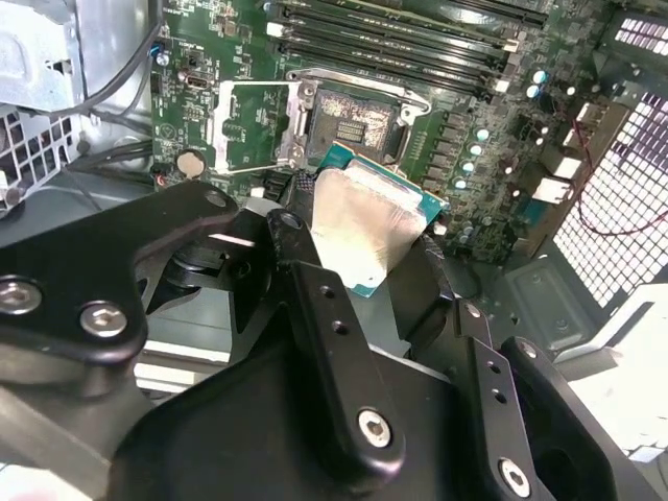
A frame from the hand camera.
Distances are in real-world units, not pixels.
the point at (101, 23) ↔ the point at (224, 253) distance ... 0.264 metres
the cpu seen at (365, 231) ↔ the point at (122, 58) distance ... 0.248 metres
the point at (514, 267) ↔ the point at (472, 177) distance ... 0.085 metres
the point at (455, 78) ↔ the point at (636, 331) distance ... 0.188 metres
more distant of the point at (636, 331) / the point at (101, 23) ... The point at (101, 23)
